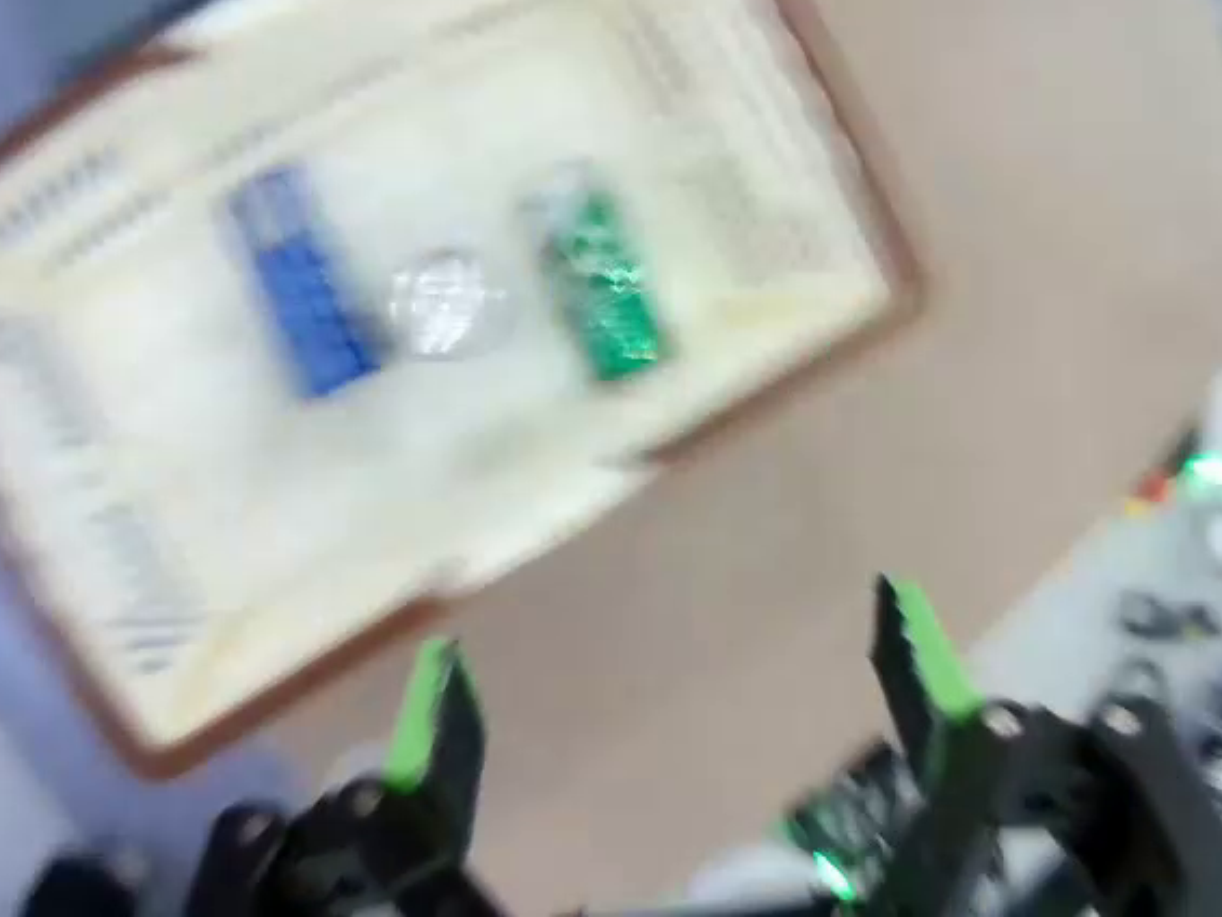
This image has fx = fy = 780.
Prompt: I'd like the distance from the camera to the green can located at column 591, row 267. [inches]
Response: 17.4 inches

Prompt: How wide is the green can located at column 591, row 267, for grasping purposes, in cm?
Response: 5.5 centimetres

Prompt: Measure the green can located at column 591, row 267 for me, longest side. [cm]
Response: 12.9 centimetres

